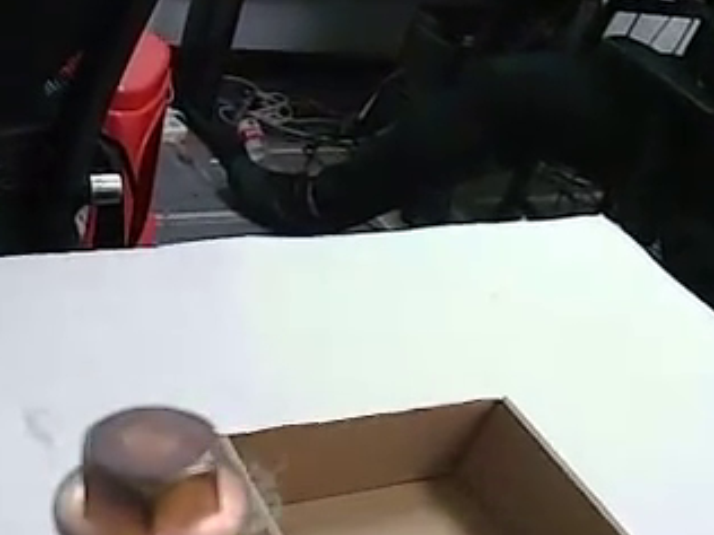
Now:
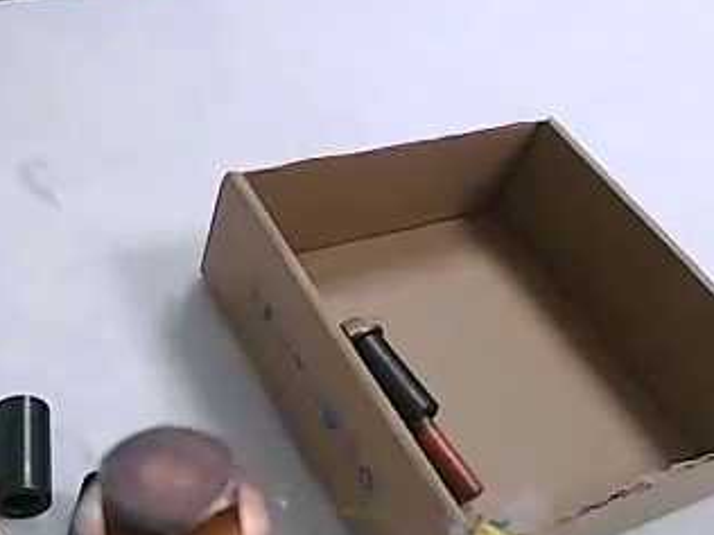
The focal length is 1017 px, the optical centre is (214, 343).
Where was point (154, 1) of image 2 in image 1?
[155, 264]
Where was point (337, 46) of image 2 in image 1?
[316, 312]
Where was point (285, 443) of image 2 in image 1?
out of view
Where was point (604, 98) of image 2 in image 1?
[555, 373]
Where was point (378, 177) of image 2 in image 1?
[349, 440]
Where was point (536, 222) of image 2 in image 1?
[492, 489]
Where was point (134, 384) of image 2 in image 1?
out of view
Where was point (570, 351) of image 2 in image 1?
out of view
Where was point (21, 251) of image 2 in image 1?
[18, 492]
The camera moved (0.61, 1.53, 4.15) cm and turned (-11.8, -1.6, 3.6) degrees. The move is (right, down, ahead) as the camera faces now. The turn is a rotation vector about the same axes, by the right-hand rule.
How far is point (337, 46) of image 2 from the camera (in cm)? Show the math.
Match in image 1: (316, 312)
Lens distortion: small
Without the rotation = (316, 312) rotated by (11.8, 1.6, -3.6) degrees = (339, 90)
Parallax in y = 90 - 46 = 44 px
Pixels from centre = 90 - 343 = -253 px
Depth = (focal length × move down - pixels from centre × move ahead) / parallax = (1017 × 1.53 - (-253) × 4.15) / 44 = (1556.01 - (-1049.95)) / 44 = 2605.96 / 44 = 59.2 cm
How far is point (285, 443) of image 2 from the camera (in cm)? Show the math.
Match in image 1: out of view, so can't triangulate
Estimated depth ≈ 39.5 cm
